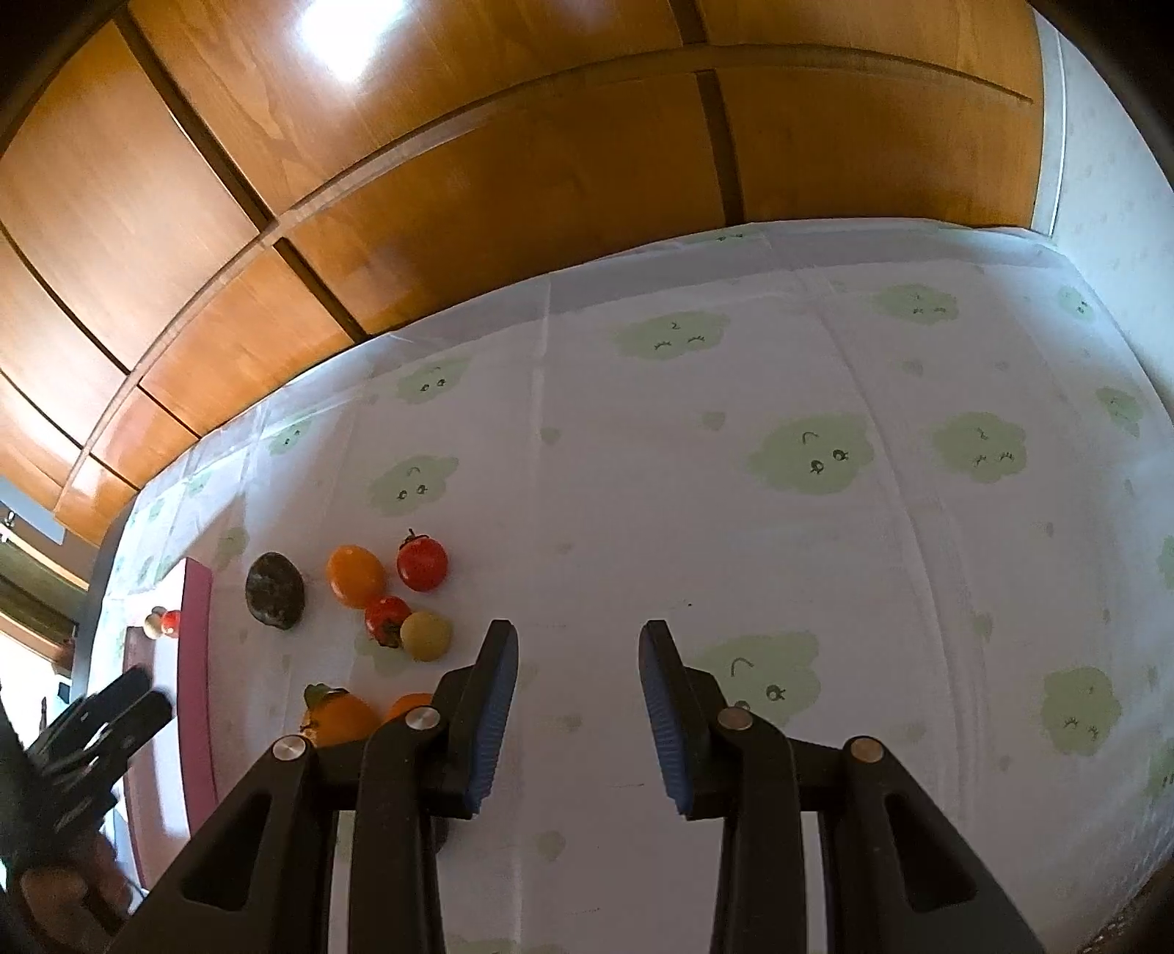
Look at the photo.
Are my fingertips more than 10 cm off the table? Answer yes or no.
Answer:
no
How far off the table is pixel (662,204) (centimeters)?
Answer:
It's 3.1 cm up.
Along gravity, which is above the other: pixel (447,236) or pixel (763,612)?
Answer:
It's pixel (447,236).
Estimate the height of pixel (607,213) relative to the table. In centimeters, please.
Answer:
It's 3.3 cm up.
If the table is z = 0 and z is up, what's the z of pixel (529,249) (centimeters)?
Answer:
Its height is 1.9 cm.
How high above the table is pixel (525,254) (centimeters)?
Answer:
Its height is 1.6 cm.
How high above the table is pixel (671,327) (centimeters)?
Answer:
It's 0.0 cm up.
